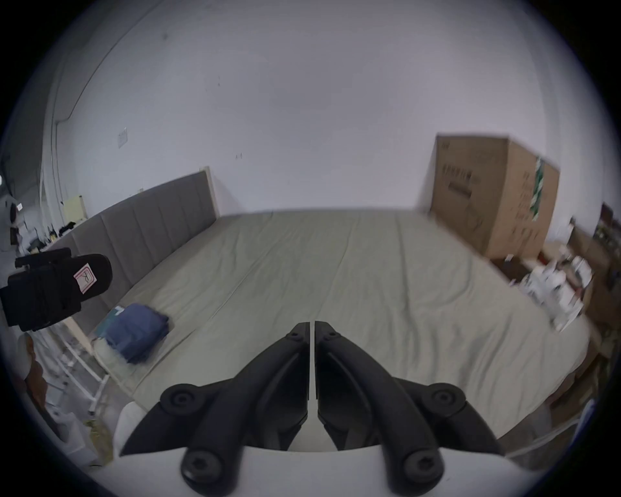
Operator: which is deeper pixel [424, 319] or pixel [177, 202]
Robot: Pixel [177, 202] is further away.
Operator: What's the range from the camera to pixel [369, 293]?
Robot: 47.0 centimetres from the camera.
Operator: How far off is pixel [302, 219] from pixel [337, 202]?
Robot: 28.0 centimetres
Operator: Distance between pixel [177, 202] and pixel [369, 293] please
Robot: Approximately 102.8 centimetres.
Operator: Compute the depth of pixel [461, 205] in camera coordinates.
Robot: About 69.7 centimetres from the camera.
